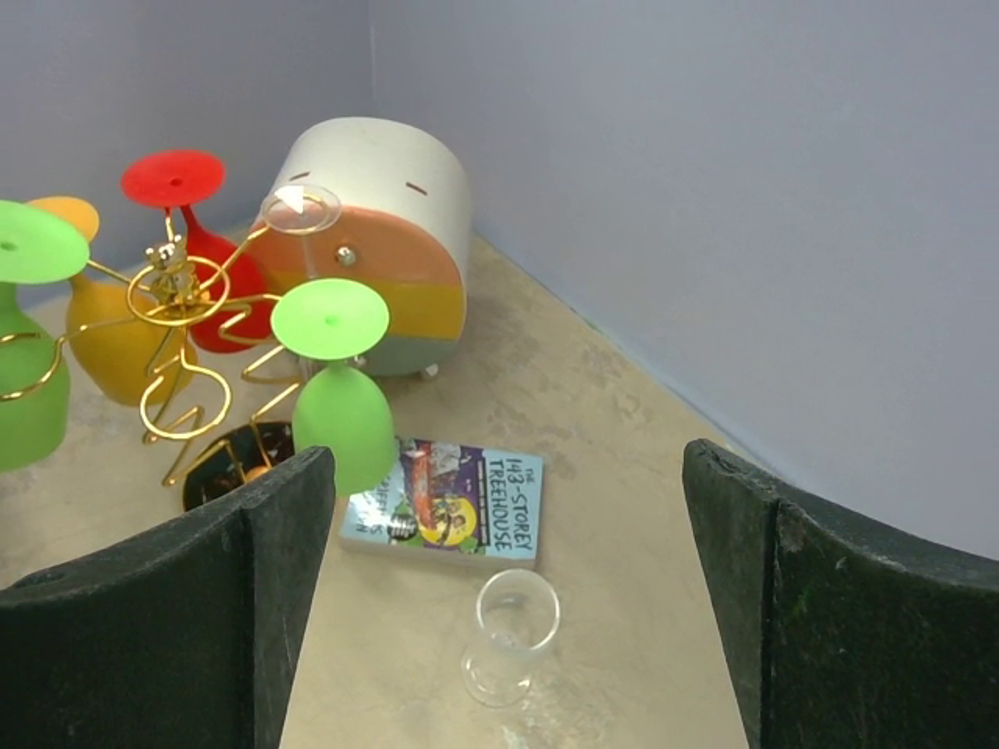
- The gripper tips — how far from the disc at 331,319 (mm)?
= 292
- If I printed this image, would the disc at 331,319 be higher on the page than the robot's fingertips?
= yes
